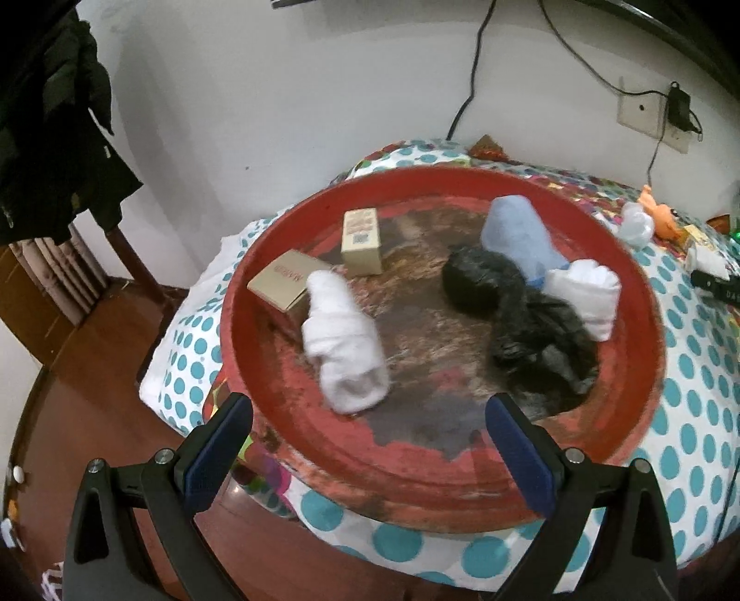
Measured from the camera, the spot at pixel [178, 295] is 46 in away.
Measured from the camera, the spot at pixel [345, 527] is 5 in away.
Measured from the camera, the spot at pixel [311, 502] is 5 in away.
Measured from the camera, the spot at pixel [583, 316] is 6 in away.
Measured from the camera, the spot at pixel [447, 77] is 12 in away.
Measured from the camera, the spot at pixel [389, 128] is 16 in away.
